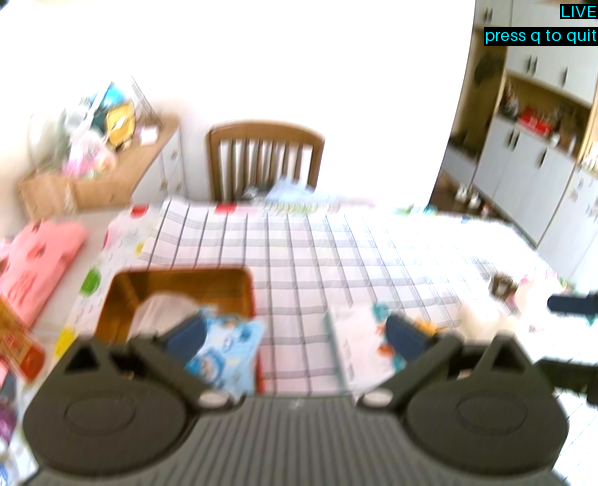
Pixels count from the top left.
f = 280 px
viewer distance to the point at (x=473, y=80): 88.4 inches
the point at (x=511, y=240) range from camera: 23.1 inches
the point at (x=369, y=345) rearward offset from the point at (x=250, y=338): 2.2 inches
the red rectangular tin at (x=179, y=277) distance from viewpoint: 13.3 inches
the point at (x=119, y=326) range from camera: 11.7 inches
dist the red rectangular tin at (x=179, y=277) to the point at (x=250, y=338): 5.6 inches
